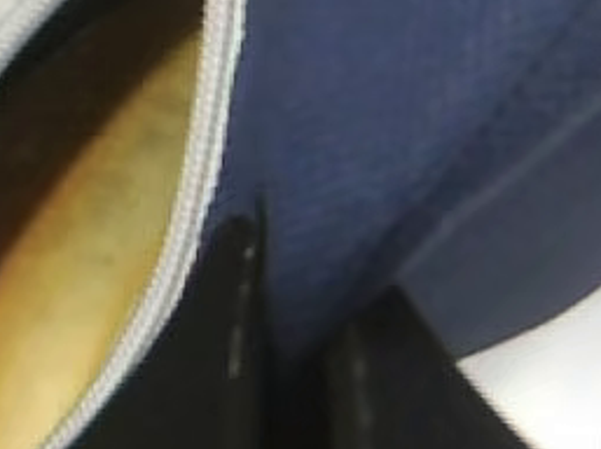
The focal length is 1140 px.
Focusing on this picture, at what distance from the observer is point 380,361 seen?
0.090 meters

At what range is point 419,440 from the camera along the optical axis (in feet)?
0.264

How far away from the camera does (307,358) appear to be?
101mm

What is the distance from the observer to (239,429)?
8.3 centimetres

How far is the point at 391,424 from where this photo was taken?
82 mm

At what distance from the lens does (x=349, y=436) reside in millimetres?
82
